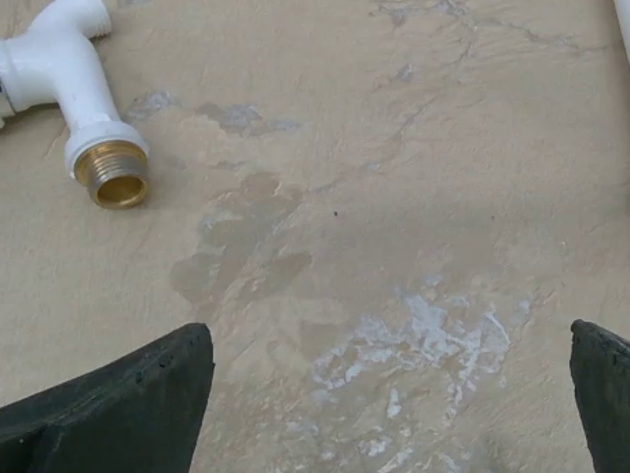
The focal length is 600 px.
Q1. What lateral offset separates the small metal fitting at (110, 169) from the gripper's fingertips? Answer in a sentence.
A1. Measured left/right from the fingertips, the small metal fitting at (110, 169) sits 9.8 cm to the left.

